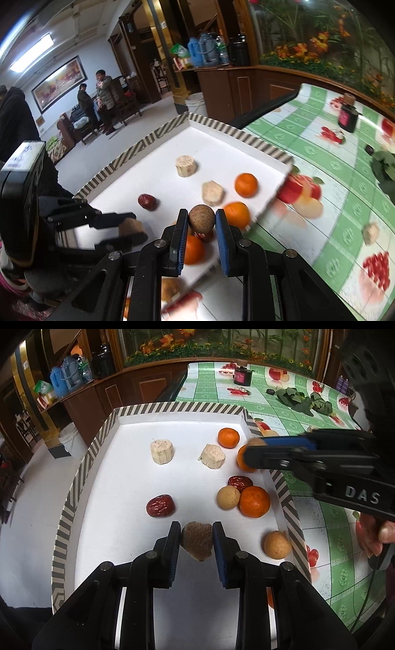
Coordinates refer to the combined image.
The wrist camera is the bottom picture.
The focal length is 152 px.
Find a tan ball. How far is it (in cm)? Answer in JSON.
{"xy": [228, 497], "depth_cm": 14.4}
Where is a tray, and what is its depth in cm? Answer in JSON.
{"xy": [104, 516], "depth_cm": 14.4}
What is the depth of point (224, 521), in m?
0.150
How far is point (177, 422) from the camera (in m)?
0.239
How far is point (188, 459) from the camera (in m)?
0.194
